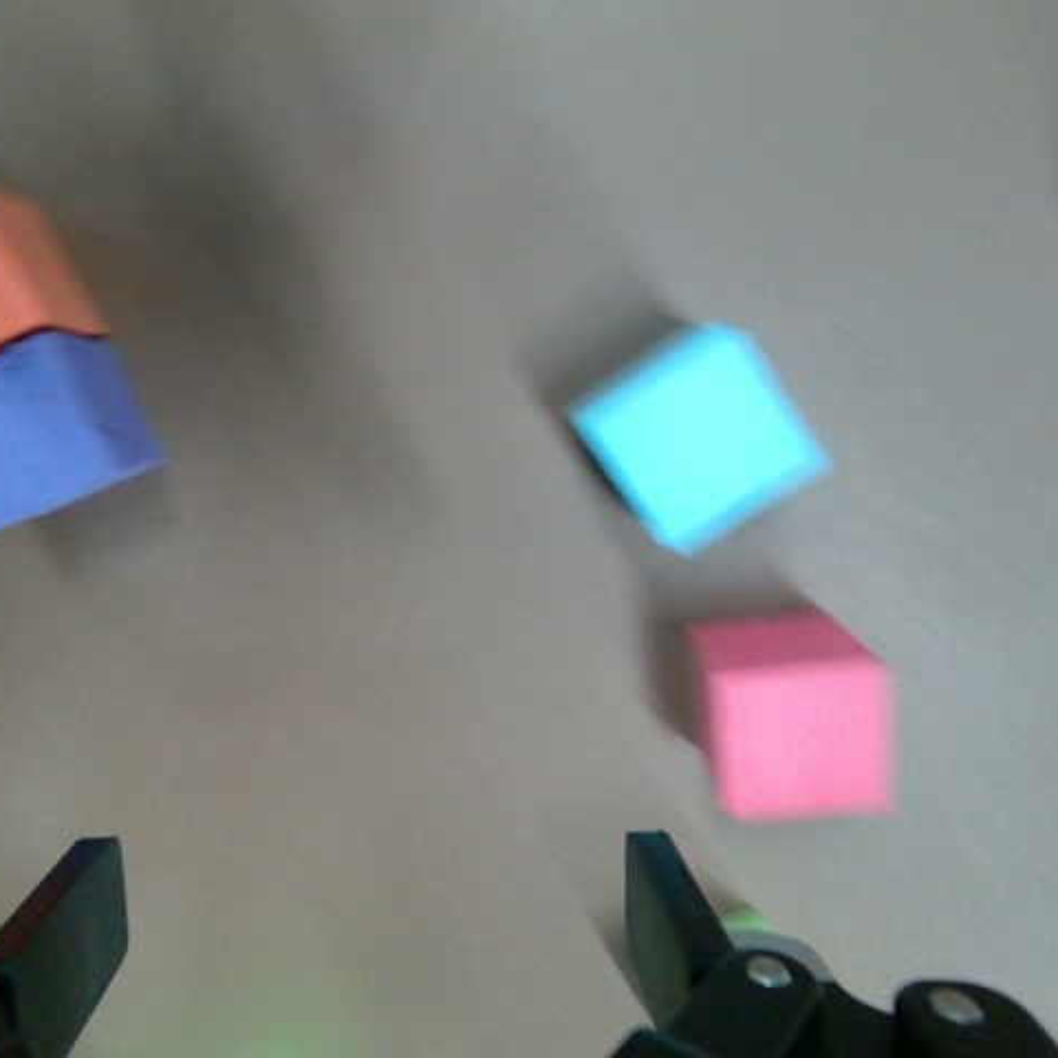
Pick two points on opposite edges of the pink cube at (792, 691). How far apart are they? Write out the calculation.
Physical size: about 8.3 cm
Opposite edges: (784, 616), (806, 817)
Size in pixels = sqrt((806 - 784)^2 + (817 - 616)^2) = 202 px
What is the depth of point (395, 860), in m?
0.414
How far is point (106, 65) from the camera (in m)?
0.348
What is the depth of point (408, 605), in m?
0.385
